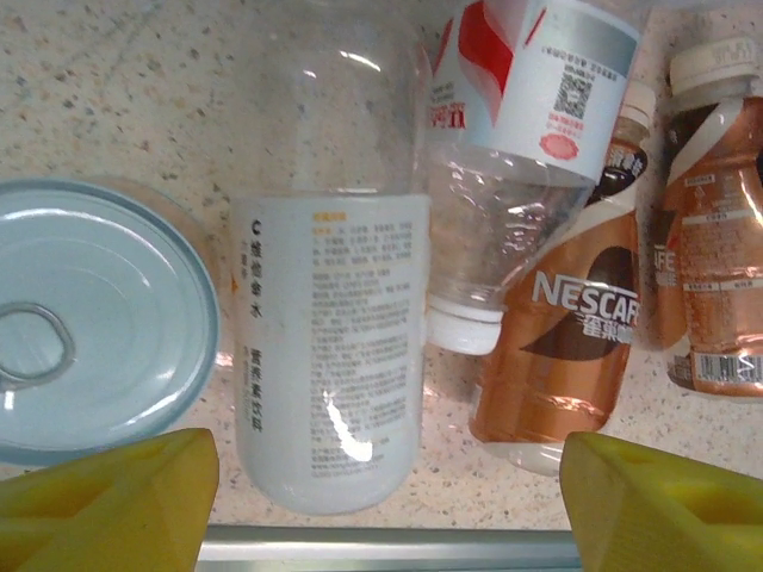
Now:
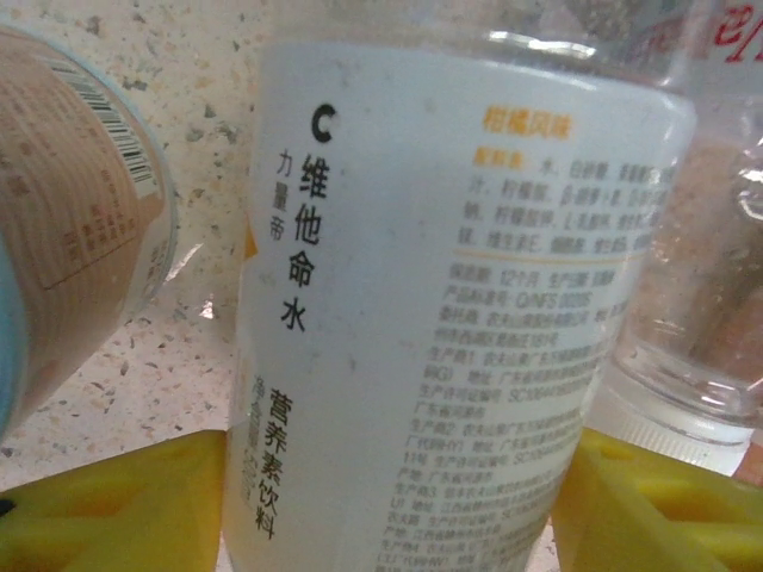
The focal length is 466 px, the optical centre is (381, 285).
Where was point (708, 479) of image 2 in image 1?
on the gripper
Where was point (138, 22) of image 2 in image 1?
[172, 141]
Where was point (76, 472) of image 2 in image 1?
on the gripper
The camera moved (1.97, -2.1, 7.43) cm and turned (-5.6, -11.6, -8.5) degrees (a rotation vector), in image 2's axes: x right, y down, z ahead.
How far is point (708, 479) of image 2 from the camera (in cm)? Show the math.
Match in image 1: it moves with the camera, so can't triangulate
Estimated depth ≈ 6.9 cm
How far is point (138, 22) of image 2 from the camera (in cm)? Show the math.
Match in image 1: (172, 141)
Lens distortion: small
Without the rotation = (172, 141) rotated by (5.6, 11.6, 8.5) degrees = (297, 78)
Disparity in x = 297 - 138 = 159 px
Pixels from centre = 297 - 381 = -84 px
Depth = (focal length * move right - pixels from centre * move ahead) / disparity = (466 * 1.97 - (-84) * 7.43) / 159 = (918.02 - (-624.12)) / 159 = 1542.14 / 159 = 9.7 cm
